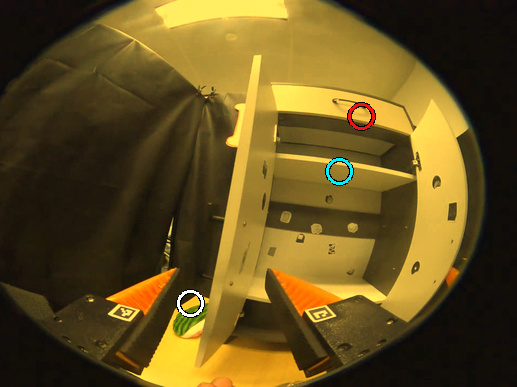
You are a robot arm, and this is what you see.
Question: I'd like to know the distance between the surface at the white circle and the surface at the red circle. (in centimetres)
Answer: Approximately 107.6cm.

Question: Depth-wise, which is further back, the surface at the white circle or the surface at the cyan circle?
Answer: The surface at the white circle.

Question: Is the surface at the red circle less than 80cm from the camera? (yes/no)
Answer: Yes.

